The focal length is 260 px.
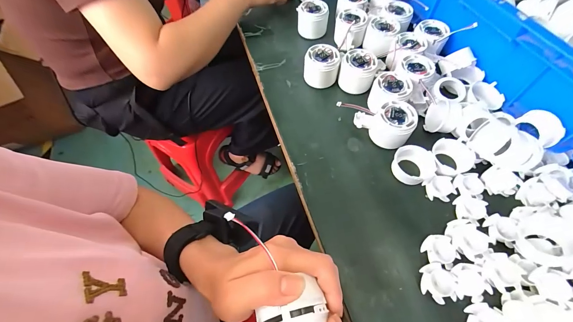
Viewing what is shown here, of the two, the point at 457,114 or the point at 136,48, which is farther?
the point at 136,48

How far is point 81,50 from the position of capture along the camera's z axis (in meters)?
0.516

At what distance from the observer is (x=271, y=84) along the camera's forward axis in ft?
1.585

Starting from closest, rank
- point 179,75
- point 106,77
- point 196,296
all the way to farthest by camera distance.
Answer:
point 196,296, point 179,75, point 106,77

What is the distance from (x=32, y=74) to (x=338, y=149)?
1360 mm

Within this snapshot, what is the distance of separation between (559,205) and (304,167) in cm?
33.5

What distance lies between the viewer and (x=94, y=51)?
0.517 metres

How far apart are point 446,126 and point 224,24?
0.437 metres

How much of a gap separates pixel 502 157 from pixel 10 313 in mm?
492

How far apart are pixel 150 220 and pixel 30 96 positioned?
128.2 cm

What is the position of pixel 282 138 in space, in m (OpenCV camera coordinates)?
(-0.006, -0.035, 0.414)

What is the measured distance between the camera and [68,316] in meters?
0.159

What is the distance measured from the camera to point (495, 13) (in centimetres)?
38.9

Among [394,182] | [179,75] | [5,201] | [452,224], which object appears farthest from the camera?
[179,75]

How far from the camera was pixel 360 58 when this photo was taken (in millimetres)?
437

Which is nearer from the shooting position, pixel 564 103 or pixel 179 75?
pixel 564 103

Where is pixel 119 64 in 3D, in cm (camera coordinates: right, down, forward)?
(-34.0, -19.6, 53.7)

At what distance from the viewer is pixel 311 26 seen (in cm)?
51.8

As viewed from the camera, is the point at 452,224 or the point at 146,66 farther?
the point at 146,66

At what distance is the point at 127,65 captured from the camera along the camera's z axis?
1.494 feet

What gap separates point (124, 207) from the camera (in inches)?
11.36

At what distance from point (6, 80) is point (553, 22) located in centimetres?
152.8

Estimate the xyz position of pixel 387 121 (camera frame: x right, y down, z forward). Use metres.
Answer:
(0.141, -0.055, 0.368)
